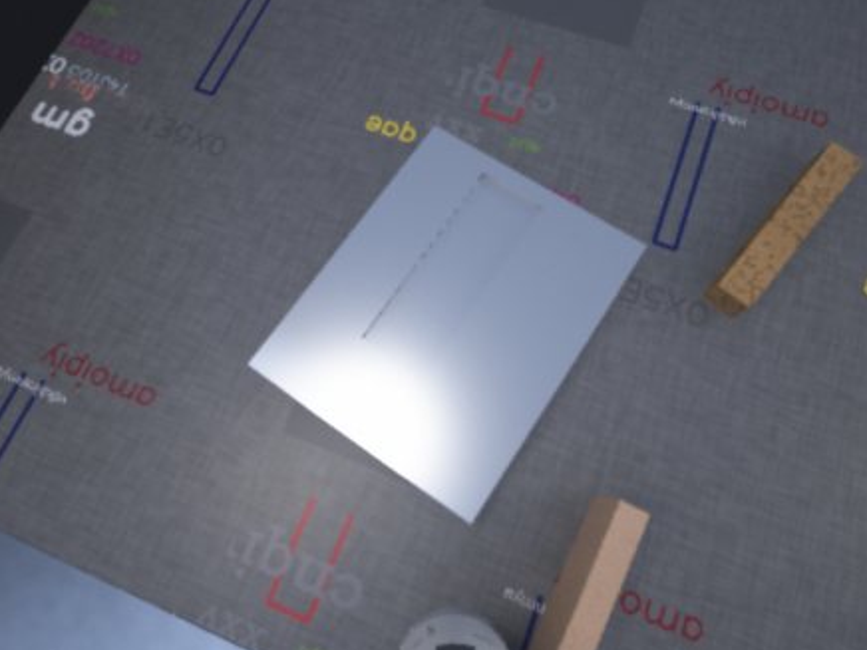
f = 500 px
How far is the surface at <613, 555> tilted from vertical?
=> Around 89 degrees.
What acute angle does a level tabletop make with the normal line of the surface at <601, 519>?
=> Around 1 degree.
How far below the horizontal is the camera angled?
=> Around 73 degrees.
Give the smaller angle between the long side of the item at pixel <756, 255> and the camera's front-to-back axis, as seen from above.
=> Around 46 degrees.
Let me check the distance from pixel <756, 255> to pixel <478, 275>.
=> Around 7 inches.
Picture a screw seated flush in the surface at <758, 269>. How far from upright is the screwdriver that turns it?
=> Around 0 degrees.
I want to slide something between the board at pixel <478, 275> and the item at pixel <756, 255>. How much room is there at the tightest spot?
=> Around 2 inches.
